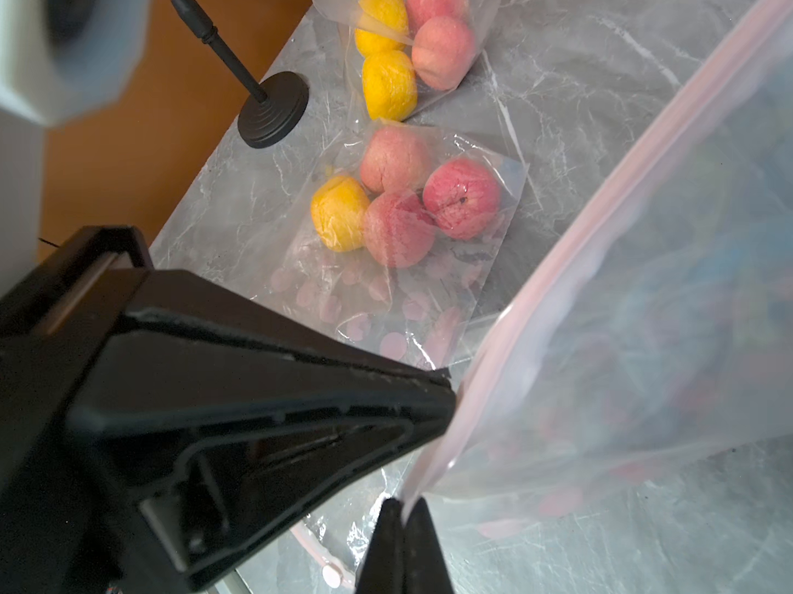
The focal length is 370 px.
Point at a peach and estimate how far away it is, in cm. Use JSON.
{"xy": [462, 190], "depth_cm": 29.0}
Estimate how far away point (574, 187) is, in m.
0.307
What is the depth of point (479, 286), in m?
0.312
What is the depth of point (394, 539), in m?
0.078
